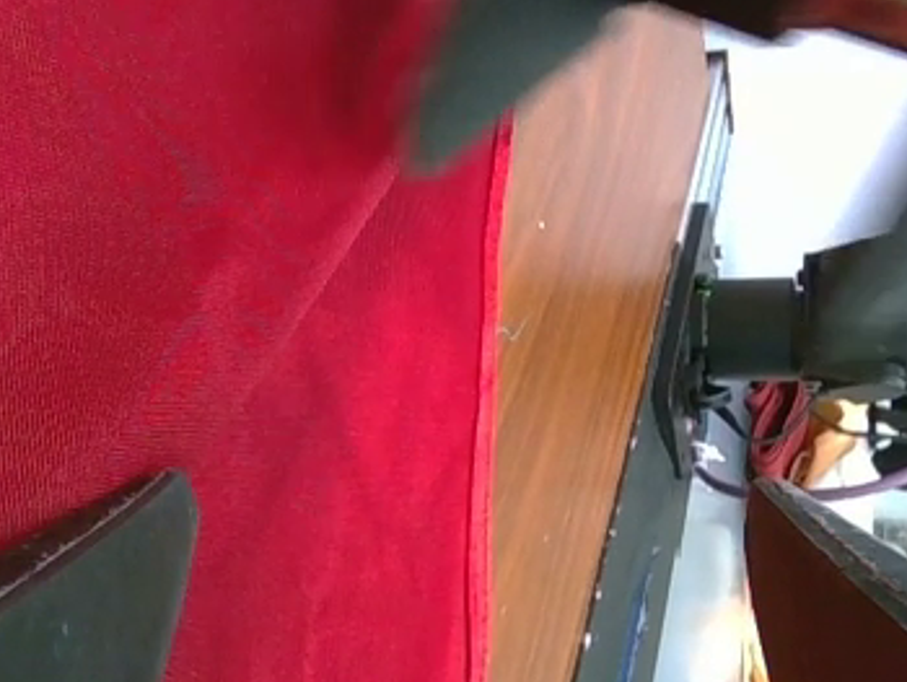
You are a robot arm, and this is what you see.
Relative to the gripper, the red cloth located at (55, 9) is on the left.
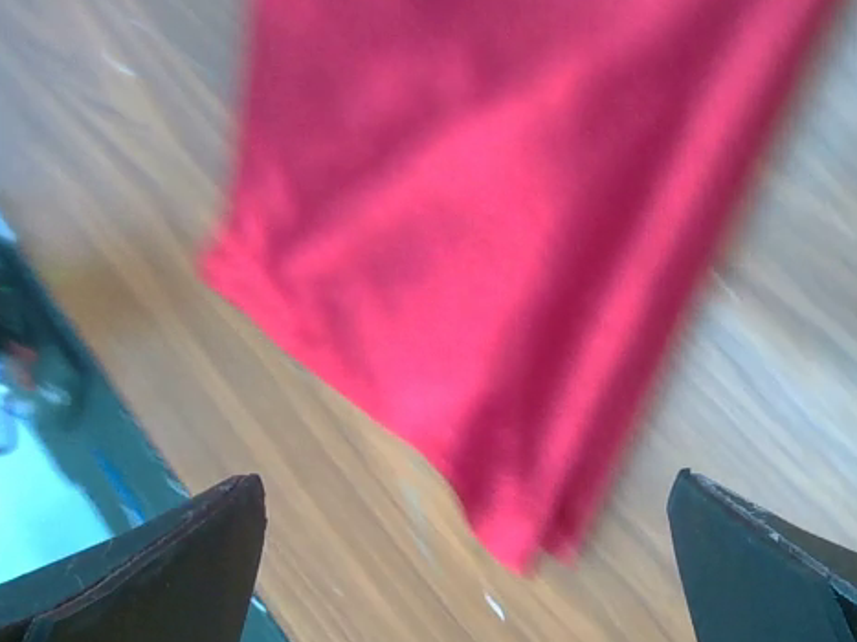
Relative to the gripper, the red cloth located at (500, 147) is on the right.
